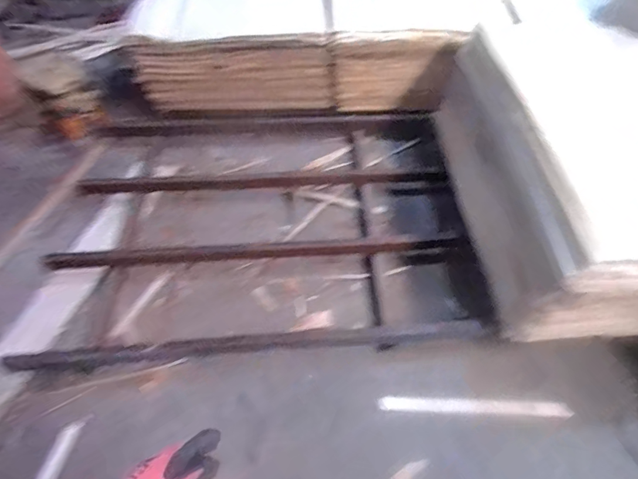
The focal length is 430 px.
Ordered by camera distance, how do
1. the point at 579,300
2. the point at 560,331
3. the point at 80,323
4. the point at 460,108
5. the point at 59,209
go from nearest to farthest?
the point at 579,300 → the point at 560,331 → the point at 80,323 → the point at 59,209 → the point at 460,108

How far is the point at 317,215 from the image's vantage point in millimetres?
1825

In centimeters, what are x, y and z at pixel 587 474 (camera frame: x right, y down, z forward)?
(80.2, 70.0, 121.9)

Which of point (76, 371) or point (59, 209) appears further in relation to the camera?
point (59, 209)

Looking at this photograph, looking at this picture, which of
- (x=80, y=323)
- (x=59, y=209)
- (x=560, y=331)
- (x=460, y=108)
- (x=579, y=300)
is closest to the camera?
(x=579, y=300)

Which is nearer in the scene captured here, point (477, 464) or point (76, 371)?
point (477, 464)

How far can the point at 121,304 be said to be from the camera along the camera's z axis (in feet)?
5.089

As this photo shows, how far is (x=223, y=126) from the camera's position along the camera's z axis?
2.140m

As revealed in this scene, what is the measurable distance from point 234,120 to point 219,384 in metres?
1.299

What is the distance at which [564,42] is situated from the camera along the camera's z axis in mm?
1878

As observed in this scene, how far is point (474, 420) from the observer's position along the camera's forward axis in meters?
1.295

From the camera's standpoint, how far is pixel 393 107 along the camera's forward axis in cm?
211.2

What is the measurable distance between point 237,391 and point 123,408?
336 mm

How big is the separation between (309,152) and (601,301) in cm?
144.6

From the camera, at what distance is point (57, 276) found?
61.78 inches

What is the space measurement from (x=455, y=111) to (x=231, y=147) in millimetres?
1073

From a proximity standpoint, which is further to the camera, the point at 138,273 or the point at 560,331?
the point at 138,273

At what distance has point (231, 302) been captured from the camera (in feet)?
5.217

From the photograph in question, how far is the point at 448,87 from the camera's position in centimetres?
198.6

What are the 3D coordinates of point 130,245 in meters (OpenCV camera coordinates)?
(-0.665, 0.020, 1.610)

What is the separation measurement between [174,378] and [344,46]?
5.041 ft

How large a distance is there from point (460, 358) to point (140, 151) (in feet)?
5.208

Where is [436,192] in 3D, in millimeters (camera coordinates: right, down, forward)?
(538, -213, 1923)
